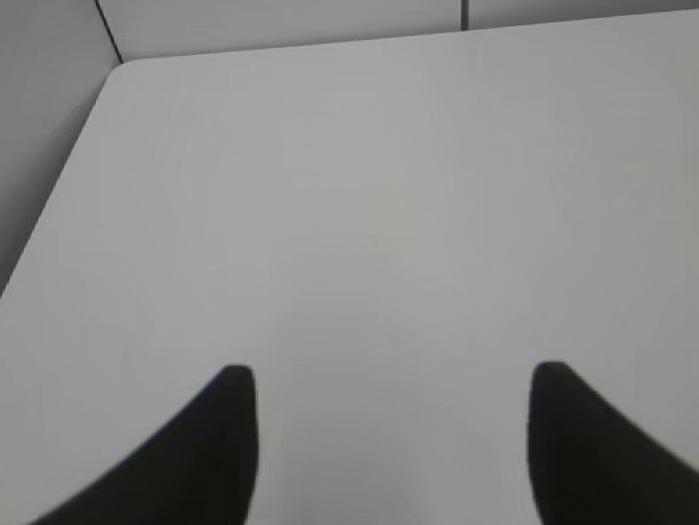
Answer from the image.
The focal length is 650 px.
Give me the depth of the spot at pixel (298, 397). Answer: 40.3 centimetres.
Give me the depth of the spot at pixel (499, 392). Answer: 39.2 centimetres.
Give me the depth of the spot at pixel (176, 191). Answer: 55.0 centimetres.
